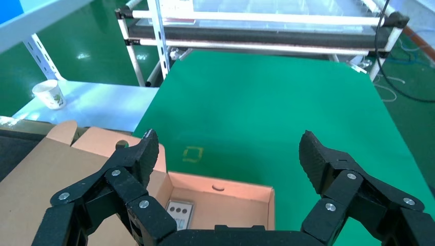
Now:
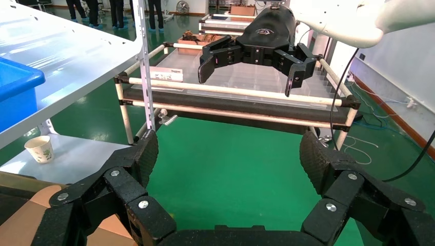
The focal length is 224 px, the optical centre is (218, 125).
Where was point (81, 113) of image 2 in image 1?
[86, 66]
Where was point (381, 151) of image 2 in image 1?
[408, 87]
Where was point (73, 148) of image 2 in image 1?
[84, 93]
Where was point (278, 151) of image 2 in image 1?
[311, 80]
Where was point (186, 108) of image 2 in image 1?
[200, 44]
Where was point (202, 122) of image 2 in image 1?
[222, 53]
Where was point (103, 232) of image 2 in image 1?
hidden
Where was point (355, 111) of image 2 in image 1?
[399, 31]
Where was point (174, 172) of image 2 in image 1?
[197, 107]
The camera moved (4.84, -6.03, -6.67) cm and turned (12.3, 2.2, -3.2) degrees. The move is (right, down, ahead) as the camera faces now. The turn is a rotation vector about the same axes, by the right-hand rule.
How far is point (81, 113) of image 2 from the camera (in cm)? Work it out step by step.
Match in image 1: (86, 66)
Lens distortion: small
Without the rotation = (86, 66) rotated by (-12.3, -2.2, 3.2) degrees = (81, 107)
Shift in y = 107 - 113 = -6 px, too small to triangulate
Depth by eye: about 217.4 cm
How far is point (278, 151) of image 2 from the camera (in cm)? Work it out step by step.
Match in image 1: (311, 80)
Lens distortion: small
Without the rotation = (311, 80) rotated by (-12.3, -2.2, 3.2) degrees = (301, 134)
Shift in x = 301 - 278 = 23 px
Pixels from centre = 301 - 218 = 83 px
Depth = (focal length * move right - pixels from centre * move ahead) / shift = (224 * 4.84 - 83 * (-6.67)) / 23 = (1084.16 - (-553.61)) / 23 = 1637.77 / 23 = 71.2 cm
